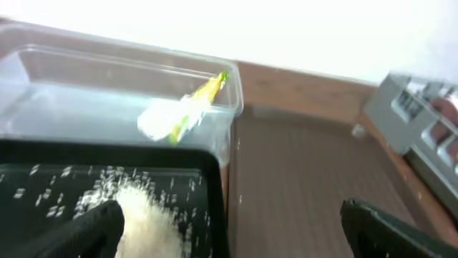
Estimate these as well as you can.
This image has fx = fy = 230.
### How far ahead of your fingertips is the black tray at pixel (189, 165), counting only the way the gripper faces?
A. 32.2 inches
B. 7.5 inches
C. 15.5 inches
B

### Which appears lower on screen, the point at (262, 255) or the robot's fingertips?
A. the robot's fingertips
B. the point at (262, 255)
B

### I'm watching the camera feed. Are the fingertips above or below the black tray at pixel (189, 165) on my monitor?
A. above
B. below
B

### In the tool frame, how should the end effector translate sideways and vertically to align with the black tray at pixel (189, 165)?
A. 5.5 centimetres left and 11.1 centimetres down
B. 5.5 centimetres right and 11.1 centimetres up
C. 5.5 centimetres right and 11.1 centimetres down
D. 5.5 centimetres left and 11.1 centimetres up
A

